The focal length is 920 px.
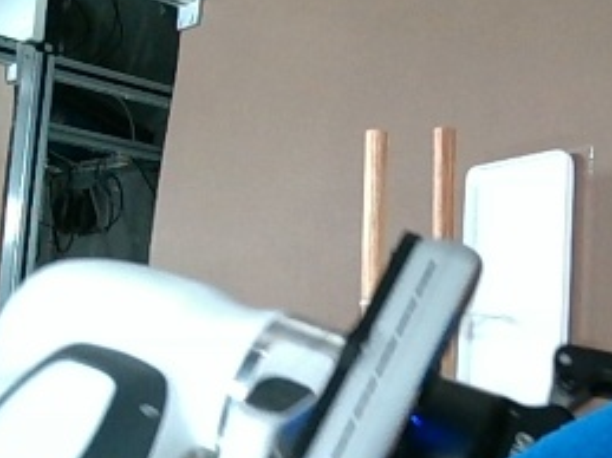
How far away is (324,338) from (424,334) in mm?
41

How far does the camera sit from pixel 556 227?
0.67 meters

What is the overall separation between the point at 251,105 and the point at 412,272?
76.3 cm

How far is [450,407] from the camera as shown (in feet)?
1.16

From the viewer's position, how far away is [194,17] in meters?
1.24

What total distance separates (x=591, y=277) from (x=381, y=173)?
0.17 m

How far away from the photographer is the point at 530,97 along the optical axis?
721mm

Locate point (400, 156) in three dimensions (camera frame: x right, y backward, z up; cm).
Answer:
(8.8, -84.8, 6.5)

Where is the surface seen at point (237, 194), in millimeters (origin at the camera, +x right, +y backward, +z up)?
(-74, -1085, 36)

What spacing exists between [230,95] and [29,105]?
81.3 centimetres

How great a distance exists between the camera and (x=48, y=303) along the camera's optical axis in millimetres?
393

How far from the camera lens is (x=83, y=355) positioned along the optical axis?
36.4 centimetres

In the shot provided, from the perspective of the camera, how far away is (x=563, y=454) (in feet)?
0.55

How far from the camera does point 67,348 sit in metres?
0.37

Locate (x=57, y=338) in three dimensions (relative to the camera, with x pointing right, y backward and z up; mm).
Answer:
(-97, -380, -45)

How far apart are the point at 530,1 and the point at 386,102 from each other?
0.18 m

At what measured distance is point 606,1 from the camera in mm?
674

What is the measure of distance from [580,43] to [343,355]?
448 millimetres
